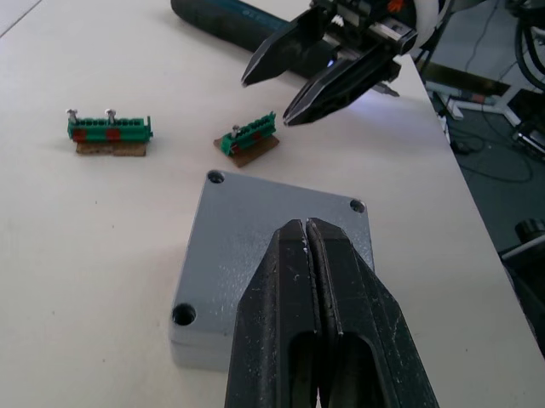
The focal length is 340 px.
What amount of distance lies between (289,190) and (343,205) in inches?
1.00

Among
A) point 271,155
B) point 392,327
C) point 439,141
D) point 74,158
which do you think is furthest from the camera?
point 439,141

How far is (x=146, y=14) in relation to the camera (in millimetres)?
329

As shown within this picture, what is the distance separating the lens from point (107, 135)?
0.21 metres

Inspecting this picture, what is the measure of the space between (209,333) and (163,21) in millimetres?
322

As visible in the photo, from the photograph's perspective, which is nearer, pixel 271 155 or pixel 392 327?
pixel 392 327

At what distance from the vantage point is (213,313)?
0.12 m

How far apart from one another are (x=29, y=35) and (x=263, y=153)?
221 millimetres

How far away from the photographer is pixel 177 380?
0.14 metres

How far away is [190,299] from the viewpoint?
119 millimetres

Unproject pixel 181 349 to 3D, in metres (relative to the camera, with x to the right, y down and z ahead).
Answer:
(-0.034, 0.056, 0.126)

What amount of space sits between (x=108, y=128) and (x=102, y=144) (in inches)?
0.52

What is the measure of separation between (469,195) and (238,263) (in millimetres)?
234

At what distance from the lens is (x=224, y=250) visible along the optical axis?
0.13 m

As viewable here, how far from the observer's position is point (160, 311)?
0.525 ft

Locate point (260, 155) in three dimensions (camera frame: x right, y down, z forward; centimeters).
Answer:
(-0.9, -3.5, 24.3)

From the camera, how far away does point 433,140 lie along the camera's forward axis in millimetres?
316

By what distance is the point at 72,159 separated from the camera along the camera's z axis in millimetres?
206

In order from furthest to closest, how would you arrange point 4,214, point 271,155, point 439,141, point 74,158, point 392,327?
point 439,141
point 271,155
point 74,158
point 4,214
point 392,327

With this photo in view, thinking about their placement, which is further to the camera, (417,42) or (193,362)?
(417,42)

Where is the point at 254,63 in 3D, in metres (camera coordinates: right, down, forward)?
(-0.013, -0.096, 0.230)

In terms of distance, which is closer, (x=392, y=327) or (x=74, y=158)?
(x=392, y=327)

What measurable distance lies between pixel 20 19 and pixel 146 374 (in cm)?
31.5
